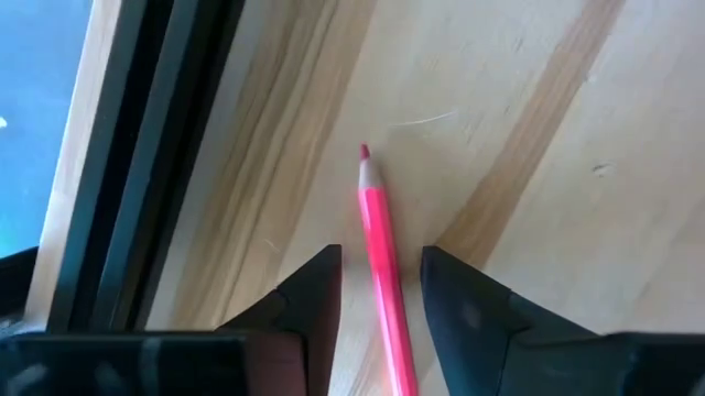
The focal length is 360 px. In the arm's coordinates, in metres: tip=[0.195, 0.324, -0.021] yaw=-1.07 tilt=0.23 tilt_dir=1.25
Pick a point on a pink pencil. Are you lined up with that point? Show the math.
Pink pencil: at (383, 264)
Going straight down, the gripper lands at: (387, 263)
Error right in the image ~ 0.000 m
Error up in the image ~ 0.004 m
Image right, in the arm's axes = (cos(yaw), sin(yaw)) = (cos(-1.07), sin(-1.07)) = (0.480, -0.877)
Image up, in the arm's axes = (-sin(yaw), cos(yaw)) = (0.877, 0.480)
Move = error right * image right + error up * image up = 0.000 * (0.480, -0.877) + 0.004 * (0.877, 0.480) = (0.004, 0.002) m
Target = tip + move = (0.195, 0.324) + (0.004, 0.002) = (0.199, 0.326) m
Distance to move = sqrt(0.004**2 + 0.002**2) = 0.004 m
Lined up (within 0.02 m)? 0.004 < 0.02, so yes
